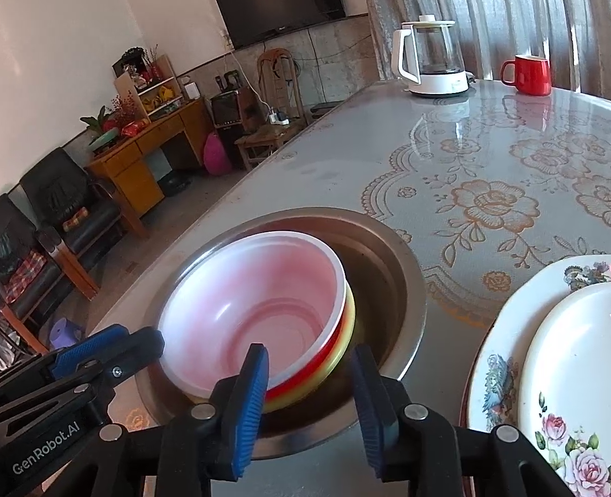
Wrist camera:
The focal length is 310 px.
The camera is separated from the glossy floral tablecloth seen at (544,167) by 28.4 cm.
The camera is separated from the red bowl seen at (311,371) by 13.5 cm.
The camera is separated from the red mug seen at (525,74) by 47.3 cm.
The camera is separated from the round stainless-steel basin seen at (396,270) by 16.8 cm.
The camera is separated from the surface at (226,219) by 37.6 cm.
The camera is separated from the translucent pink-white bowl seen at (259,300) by 21.9 cm.
